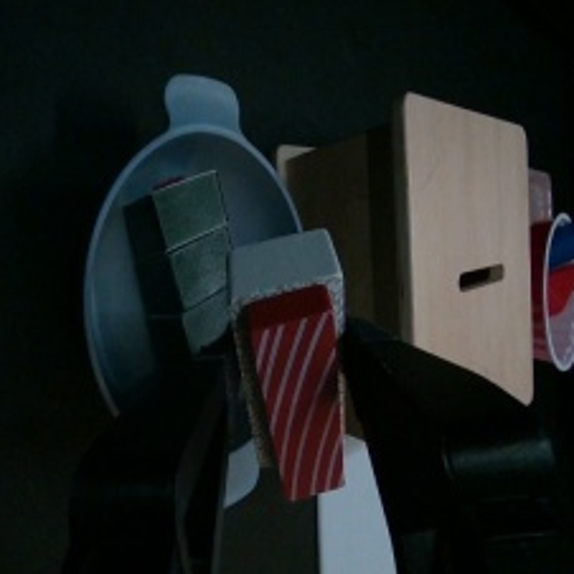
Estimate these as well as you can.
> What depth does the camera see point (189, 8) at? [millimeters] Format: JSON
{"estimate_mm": 233}
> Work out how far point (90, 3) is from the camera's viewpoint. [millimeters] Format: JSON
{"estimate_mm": 202}
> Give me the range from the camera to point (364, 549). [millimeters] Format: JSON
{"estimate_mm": 317}
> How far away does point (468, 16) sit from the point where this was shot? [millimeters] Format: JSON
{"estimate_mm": 422}
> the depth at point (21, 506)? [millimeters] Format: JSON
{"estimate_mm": 189}
